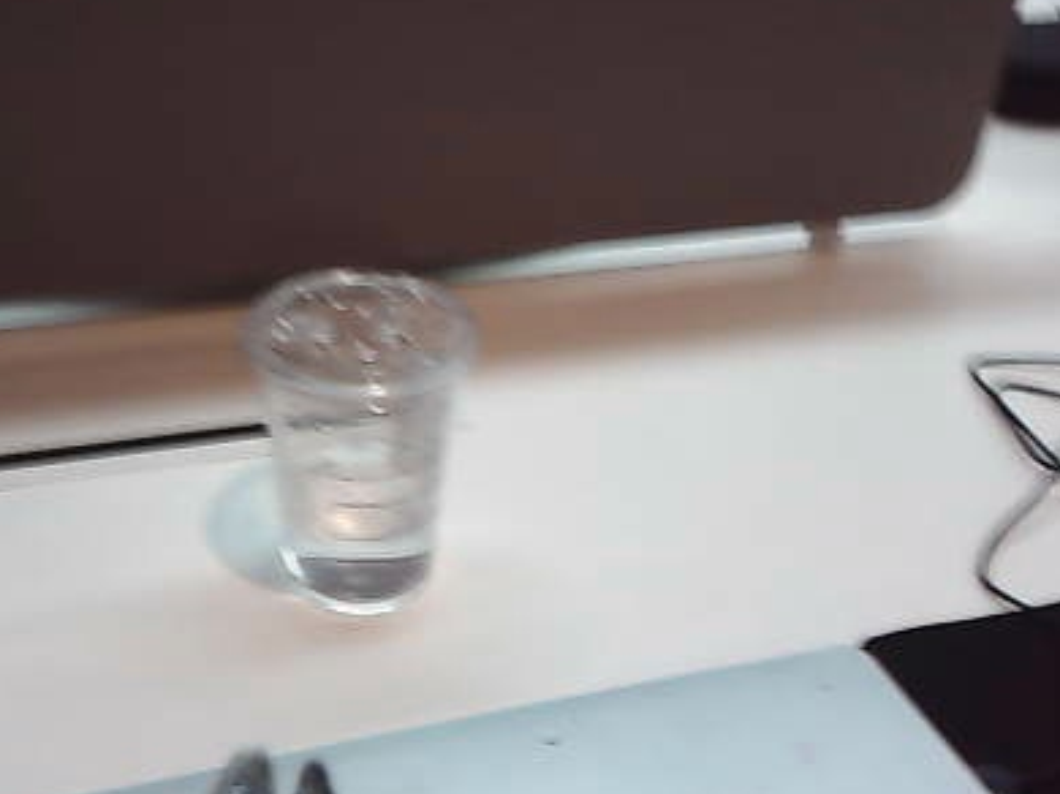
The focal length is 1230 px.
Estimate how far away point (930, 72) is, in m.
0.795
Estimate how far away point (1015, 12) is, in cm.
78.9
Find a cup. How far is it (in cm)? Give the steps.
Pixel: (360, 354)
Opposite edges: (360, 270), (360, 613)
Apparent size = 613 - 270 = 343 px
Actual size ~ 14.6 cm
Depth = focal length * actual size / apparent size = 1230 * 14.6 / 343 = 52.4 cm
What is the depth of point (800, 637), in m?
0.523
